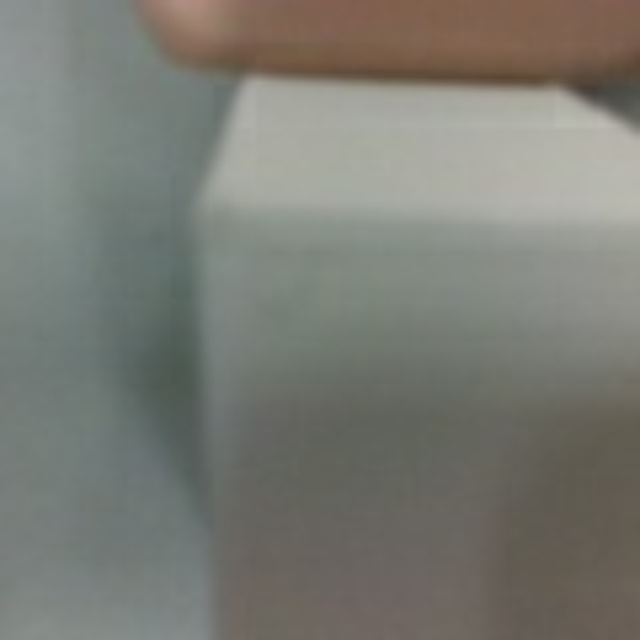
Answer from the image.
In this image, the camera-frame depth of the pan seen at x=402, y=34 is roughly 46 mm.
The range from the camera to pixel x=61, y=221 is 69 mm.
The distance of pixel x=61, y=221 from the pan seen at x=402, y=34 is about 36 mm.
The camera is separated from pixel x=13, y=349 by 73 mm.
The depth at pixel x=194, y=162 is 67 mm.
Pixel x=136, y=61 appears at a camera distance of 64 mm.
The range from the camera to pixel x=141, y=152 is 67 mm.
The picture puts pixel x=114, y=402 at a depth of 76 mm.
